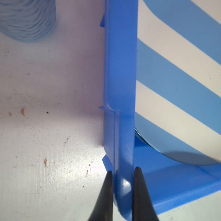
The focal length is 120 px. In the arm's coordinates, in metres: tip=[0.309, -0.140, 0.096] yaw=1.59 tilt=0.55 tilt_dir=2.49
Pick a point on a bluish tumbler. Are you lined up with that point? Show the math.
Bluish tumbler: pixel (18, 19)
Where the gripper would land: (114, 180)
Error right in the image ≈ -0.066 m
Error up in the image ≈ 0.115 m
Image right, in the arm's axes = (cos(yaw), sin(yaw)) = (cos(1.59), sin(1.59)) = (-0.019, 1.000)
Image up, in the arm's axes = (-sin(yaw), cos(yaw)) = (-1.000, -0.019)
Move = error right · image right + error up · image up = -0.066 · (-0.019, 1.000) + 0.115 · (-1.000, -0.019) = (-0.114, -0.068) m
New position = tip + move = (0.309, -0.140) + (-0.114, -0.068) = (0.195, -0.208) m
Distance to move = √((-0.114)² + (-0.068)²) = 0.133 m
Lined up (within 0.02 m)? 0.133 ≥ 0.02, so no
